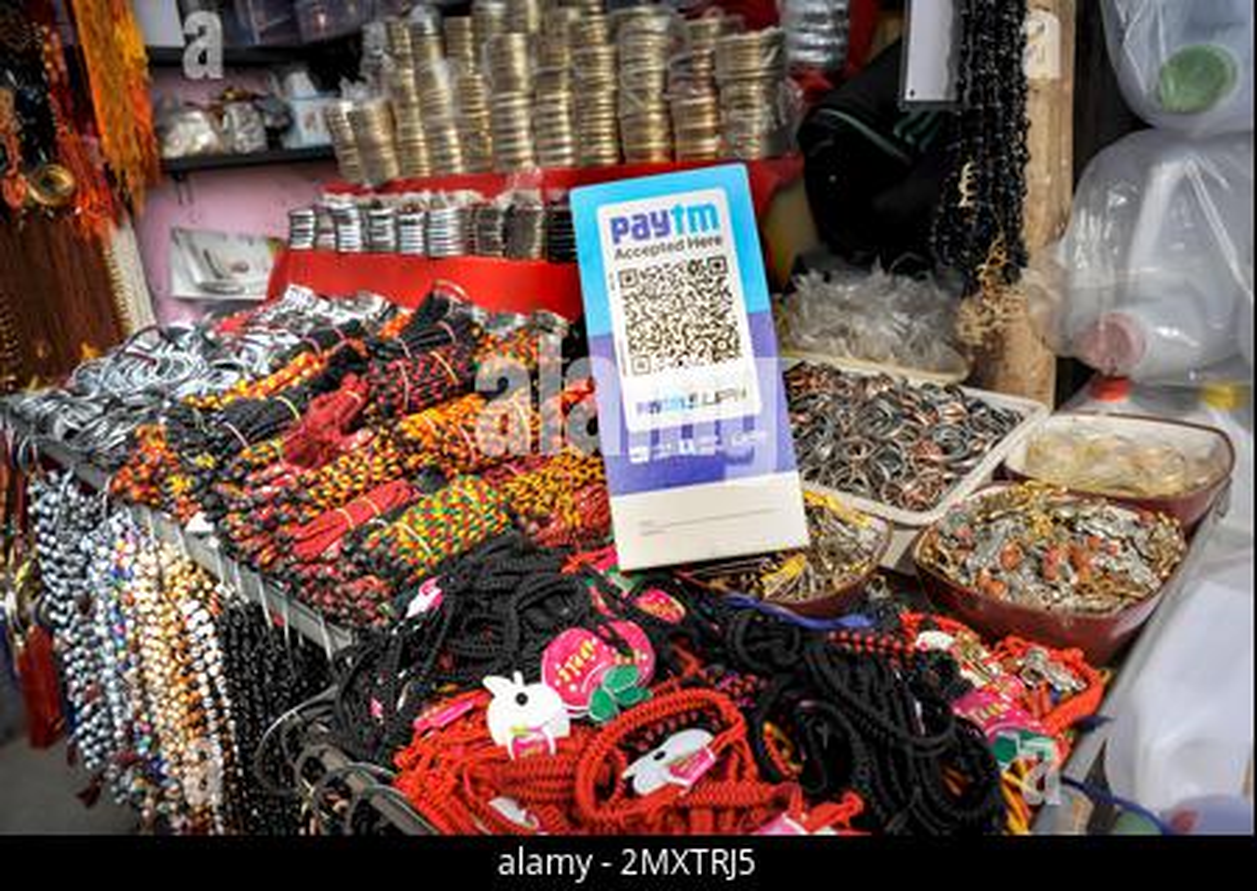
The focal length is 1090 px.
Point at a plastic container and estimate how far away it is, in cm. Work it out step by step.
Location: (1032, 618)
Endpoints: (917, 576), (1135, 632)
Apparent span = sqrt((1135 - 917)**2 + (632 - 576)**2) = 225 px
Actual span ~ 14.7 cm
Depth = focal length * actual span / apparent span = 1090 * 14.7 / 225 = 71.2 cm
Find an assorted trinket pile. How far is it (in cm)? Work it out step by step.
Location: (1054, 551)
Endpoints: (925, 540), (1180, 560)
Apparent span = sqrt((1180 - 925)**2 + (560 - 540)**2) = 256 px
Actual span ~ 18.0 cm
Depth = focal length * actual span / apparent span = 1090 * 18.0 / 256 = 76.6 cm
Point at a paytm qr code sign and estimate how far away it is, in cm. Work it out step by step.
Location: (685, 370)
Endpoints: (657, 177), (713, 557)
Apparent span = sqrt((713 - 657)**2 + (557 - 177)**2) = 384 px
Actual span ~ 25.9 cm
Depth = focal length * actual span / apparent span = 1090 * 25.9 / 384 = 73.5 cm
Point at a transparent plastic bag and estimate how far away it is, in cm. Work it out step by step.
Location: (872, 319)
Endpoints: (777, 305), (951, 333)
Apparent span = sqrt((951 - 777)**2 + (333 - 305)**2) = 176 px
Actual span ~ 18.8 cm
Depth = focal length * actual span / apparent span = 1090 * 18.8 / 176 = 116.4 cm
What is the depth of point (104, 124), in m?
1.605
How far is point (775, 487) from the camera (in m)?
0.742
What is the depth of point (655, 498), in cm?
74.7
